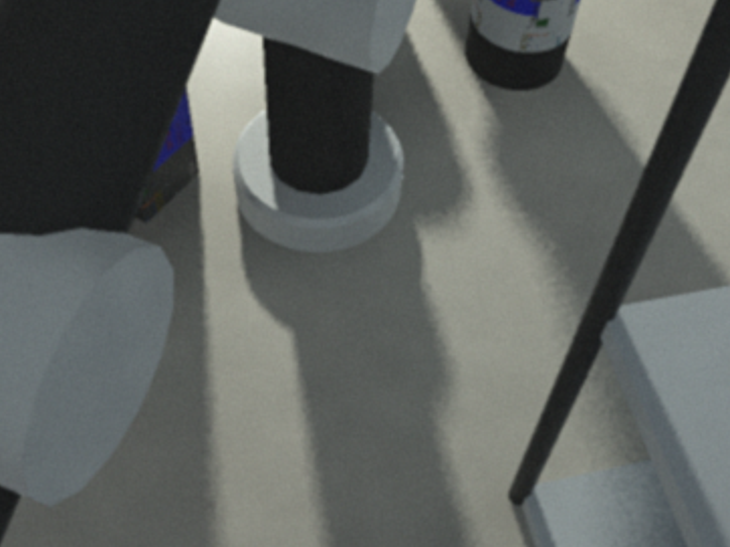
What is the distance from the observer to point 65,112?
29.6 centimetres

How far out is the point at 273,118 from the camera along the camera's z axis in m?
0.592

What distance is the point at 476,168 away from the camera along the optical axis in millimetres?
693

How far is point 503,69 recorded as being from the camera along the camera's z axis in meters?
0.721

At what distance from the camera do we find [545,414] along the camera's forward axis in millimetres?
472

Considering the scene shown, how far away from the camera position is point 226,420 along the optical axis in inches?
22.93

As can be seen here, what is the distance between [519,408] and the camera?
0.594 metres
